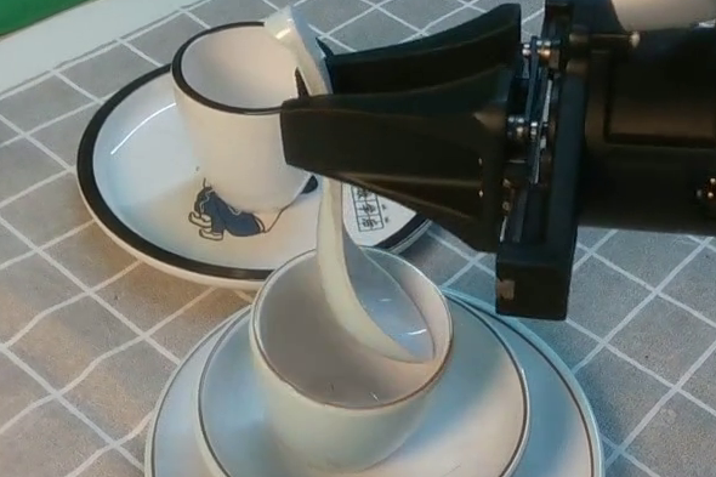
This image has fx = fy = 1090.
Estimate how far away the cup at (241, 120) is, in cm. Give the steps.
Physical span ≈ 9.2 cm
Edges: (227, 25), (256, 211)
Span in pixels = √((256 − 227)² + (211 − 25)²) = 188 px
Depth = focal length × physical span ÷ span in pixels = 1090 × 9.2 ÷ 188 = 53.3 cm
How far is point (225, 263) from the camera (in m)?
0.524
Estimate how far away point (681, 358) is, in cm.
51.2
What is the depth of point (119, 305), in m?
0.509
